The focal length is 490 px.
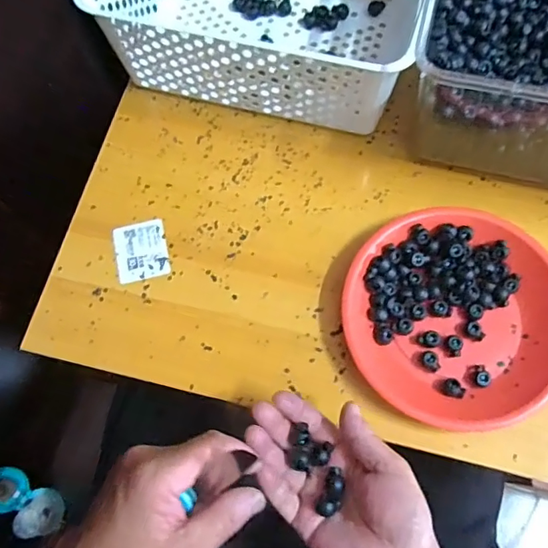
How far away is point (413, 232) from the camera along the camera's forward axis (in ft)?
1.50

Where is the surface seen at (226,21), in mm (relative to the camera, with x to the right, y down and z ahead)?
(-54, -287, 576)

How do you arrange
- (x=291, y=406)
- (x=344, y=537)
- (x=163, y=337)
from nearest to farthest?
(x=344, y=537) < (x=291, y=406) < (x=163, y=337)

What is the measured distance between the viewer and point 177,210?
497mm

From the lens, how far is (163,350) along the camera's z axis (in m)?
0.45

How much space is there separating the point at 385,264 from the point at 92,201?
0.976 ft

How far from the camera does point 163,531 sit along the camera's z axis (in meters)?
0.29

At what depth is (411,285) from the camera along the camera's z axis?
44.5cm

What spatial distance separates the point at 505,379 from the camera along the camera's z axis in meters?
0.42

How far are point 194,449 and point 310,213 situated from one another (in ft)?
0.87

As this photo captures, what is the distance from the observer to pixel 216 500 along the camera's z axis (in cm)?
31.7

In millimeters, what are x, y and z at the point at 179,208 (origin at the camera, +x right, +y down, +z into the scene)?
(-94, -65, 497)

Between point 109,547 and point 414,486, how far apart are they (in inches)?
7.91

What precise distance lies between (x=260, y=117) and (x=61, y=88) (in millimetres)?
294

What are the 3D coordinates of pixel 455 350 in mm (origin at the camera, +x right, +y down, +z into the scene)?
(159, 67, 428)

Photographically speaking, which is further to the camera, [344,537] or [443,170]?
[443,170]

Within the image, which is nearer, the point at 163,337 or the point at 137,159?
the point at 163,337

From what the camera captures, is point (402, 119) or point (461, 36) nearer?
point (461, 36)

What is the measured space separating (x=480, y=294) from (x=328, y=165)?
19.4cm

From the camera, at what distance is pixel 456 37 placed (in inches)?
17.89

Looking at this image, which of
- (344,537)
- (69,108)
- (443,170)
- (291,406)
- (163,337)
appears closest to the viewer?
(344,537)

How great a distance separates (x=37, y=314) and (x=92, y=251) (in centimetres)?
7.8

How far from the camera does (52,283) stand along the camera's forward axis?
1.557 ft
